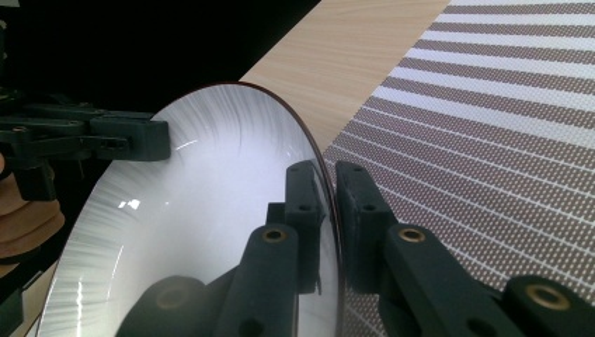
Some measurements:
* **deeper of the spot at pixel column 434, row 101 and the spot at pixel column 309, row 59:** the spot at pixel column 309, row 59
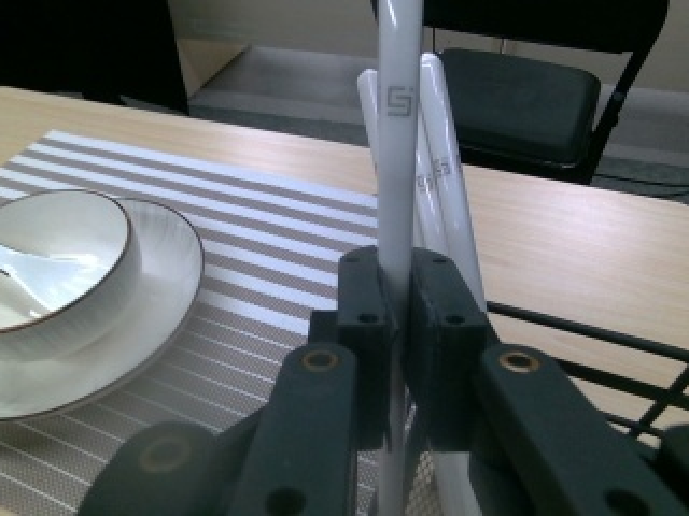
* **deeper of the spot at pixel column 166, row 158 and the spot at pixel column 621, row 317:** the spot at pixel column 166, row 158
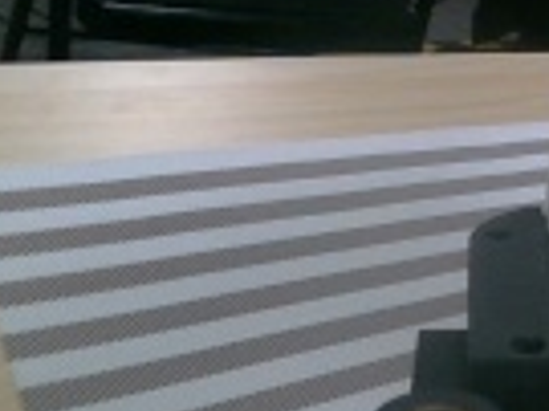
* **deeper of the spot at pixel column 115, row 22 and the spot at pixel column 10, row 205:** the spot at pixel column 115, row 22
